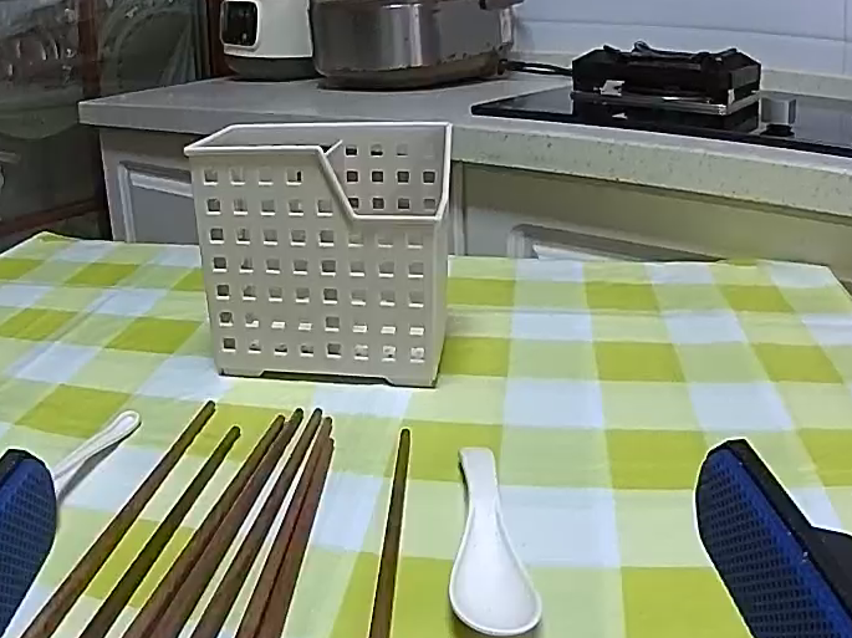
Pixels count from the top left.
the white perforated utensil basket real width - 14.7 cm
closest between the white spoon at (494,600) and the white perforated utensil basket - the white spoon
